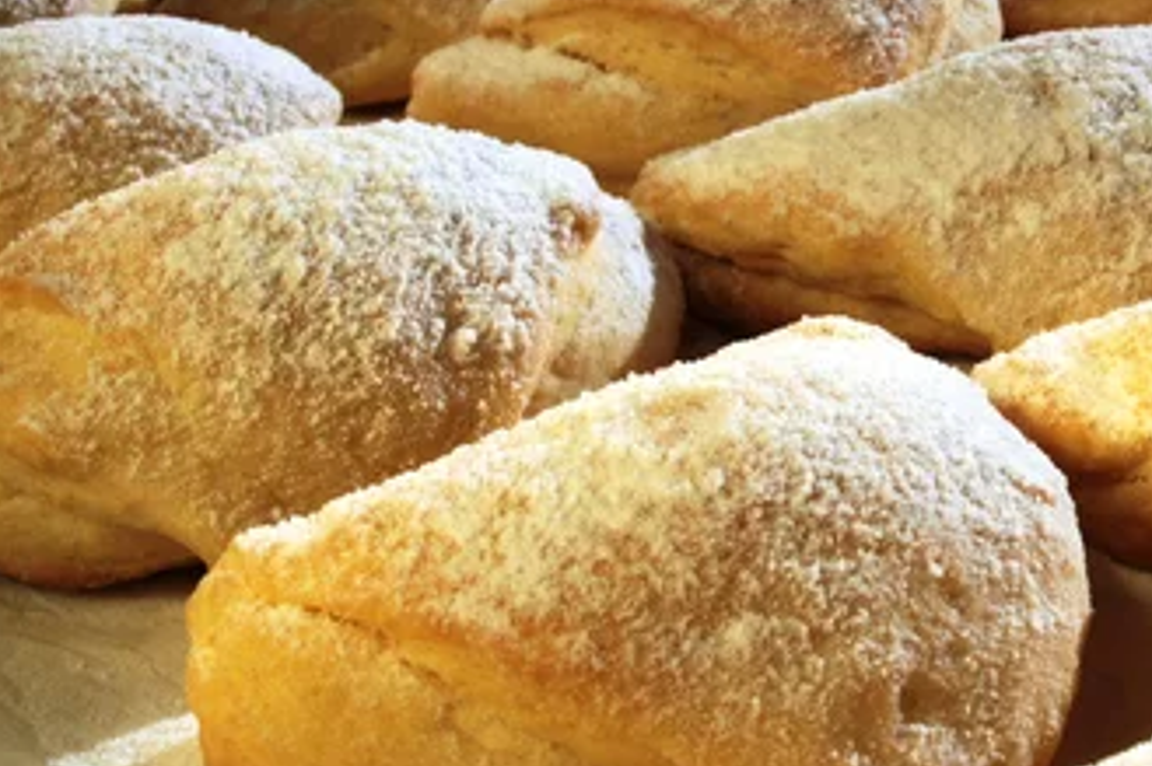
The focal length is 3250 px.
Prompt: Range to the crescent shaped pastry at pixel column 667, row 617 in cm?
Response: 30.2

Prompt: Give an estimate of the distance between the point at column 747, row 292 and the crescent shaped pastry at pixel column 667, row 617. Measure in cm.
Response: 9.9

Prompt: If I'm looking through this camera, how far away is the point at column 747, row 292 in cm?
Response: 39.6

